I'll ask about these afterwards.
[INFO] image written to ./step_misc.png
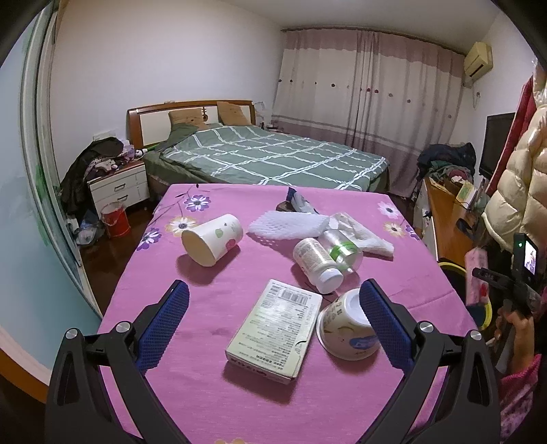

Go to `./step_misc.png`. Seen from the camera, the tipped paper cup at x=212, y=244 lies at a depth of 12.0 in.
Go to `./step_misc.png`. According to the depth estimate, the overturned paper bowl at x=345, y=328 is 8.0 in from the camera.
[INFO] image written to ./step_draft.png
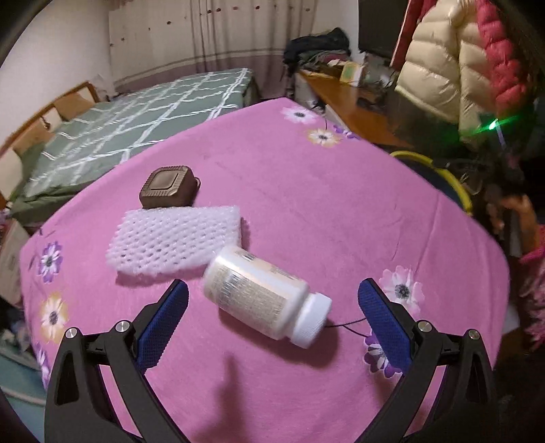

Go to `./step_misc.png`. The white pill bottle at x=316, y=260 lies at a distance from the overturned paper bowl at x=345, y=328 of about 4.5 in.
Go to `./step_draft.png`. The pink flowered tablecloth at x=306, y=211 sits 9.1 in from the camera.
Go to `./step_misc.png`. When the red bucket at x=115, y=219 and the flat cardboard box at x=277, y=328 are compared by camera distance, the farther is the red bucket.
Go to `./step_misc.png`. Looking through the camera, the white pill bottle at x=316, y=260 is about 11.7 in away.
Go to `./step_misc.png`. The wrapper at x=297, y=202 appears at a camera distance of 17.6 in.
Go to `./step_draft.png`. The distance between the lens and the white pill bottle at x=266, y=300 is 5.0 in.
